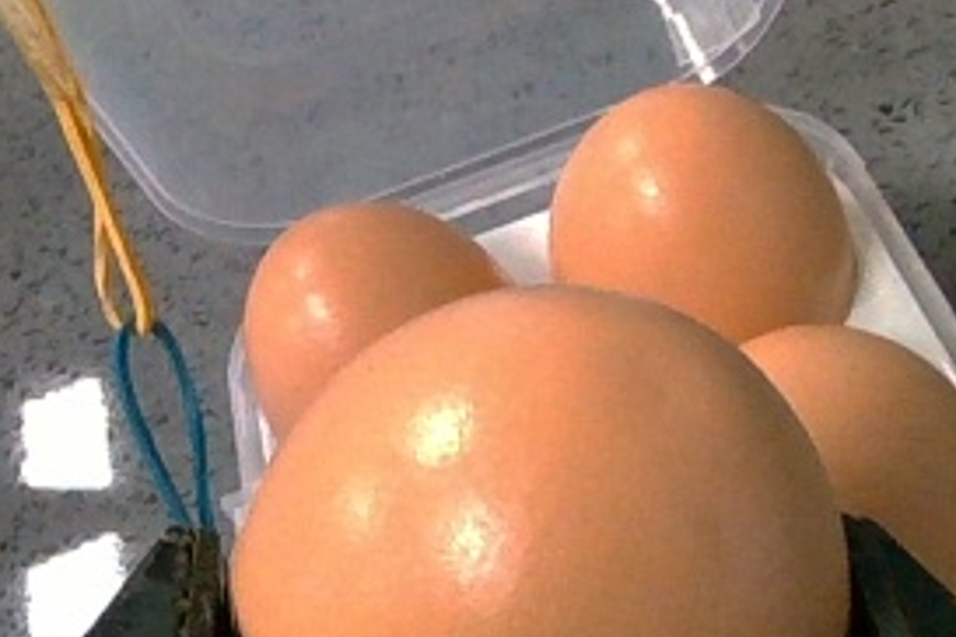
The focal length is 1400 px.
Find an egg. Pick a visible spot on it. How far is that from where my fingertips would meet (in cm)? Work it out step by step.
Where the fingertips would meet: pixel (486, 571), depth ≈ 10.0 cm
Egg: pixel (541, 582), depth ≈ 7.9 cm
Forward = object depth − fingertip depth = 7.9 − 10.0 = -2.1 cm
Right of the fingertips ≈ 0.1 cm
Down from the fingertips ≈ -0.4 cm
Total distance = √(forward² + right² + down²) = √((-2.1)² + 0.1² + (-0.4)²) = 2.1 cm
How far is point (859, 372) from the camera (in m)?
0.15
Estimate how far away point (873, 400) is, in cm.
15.2
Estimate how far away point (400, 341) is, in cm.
9.3
